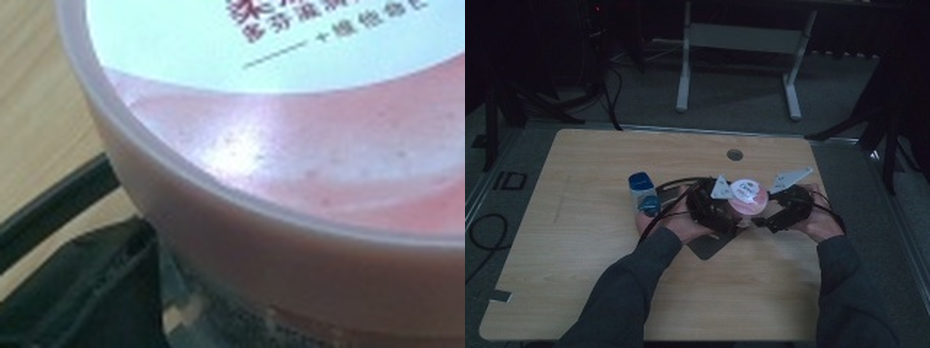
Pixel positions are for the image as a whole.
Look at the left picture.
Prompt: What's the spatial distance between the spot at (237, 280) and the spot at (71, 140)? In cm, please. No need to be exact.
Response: 20 centimetres

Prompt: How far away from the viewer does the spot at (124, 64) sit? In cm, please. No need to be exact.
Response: 8 centimetres

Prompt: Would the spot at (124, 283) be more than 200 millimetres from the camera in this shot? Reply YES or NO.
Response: NO

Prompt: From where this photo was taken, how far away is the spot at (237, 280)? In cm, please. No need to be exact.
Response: 8 centimetres

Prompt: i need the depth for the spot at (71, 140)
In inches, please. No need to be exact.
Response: 11 inches

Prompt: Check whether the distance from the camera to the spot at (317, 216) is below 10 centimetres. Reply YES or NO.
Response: YES

